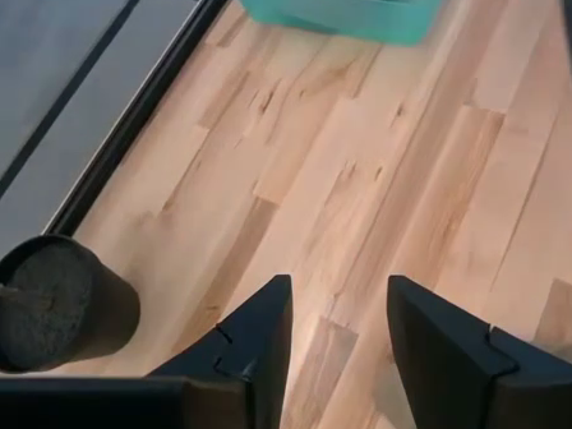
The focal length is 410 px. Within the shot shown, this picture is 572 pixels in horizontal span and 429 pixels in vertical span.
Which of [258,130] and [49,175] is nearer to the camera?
[258,130]

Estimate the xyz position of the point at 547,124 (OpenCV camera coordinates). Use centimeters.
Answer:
(25.7, -8.9, 39.3)

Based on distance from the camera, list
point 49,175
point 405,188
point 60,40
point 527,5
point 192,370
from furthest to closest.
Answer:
point 60,40, point 49,175, point 527,5, point 405,188, point 192,370

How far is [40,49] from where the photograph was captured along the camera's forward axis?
206.5cm

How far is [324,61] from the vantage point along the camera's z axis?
49.9 cm

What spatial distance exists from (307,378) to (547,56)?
16.05 inches

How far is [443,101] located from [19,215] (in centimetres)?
176.6

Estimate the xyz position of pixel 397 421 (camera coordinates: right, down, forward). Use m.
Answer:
(0.093, 0.172, 0.335)

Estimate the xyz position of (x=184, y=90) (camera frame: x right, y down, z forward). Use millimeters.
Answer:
(-131, -162, 545)

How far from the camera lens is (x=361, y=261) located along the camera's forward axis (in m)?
0.395

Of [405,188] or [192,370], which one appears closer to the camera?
[192,370]

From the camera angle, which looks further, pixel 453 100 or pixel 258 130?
pixel 258 130

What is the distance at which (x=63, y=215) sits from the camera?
50.6 cm

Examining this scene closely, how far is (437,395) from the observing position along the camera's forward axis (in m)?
0.074

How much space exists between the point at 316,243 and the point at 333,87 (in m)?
0.190

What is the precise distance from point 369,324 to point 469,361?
0.322 metres

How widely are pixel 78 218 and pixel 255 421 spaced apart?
51.4cm

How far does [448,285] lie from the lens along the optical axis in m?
0.364

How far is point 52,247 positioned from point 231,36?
0.348 metres

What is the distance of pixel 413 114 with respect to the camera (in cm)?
43.9

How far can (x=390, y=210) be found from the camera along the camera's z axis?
406 mm

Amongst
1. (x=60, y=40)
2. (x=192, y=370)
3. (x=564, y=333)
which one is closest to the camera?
(x=192, y=370)

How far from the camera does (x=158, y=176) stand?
503 millimetres
